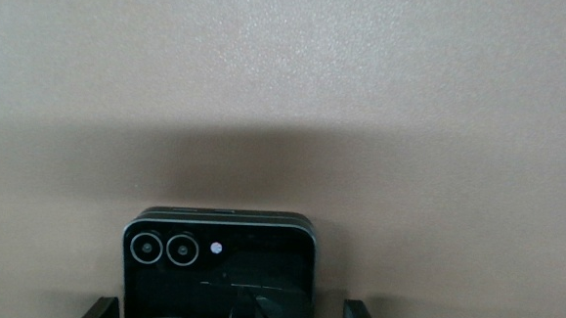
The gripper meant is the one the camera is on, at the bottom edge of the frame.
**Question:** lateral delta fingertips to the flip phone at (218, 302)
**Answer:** 0.003 m to the left

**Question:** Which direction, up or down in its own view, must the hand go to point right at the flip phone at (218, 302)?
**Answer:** up

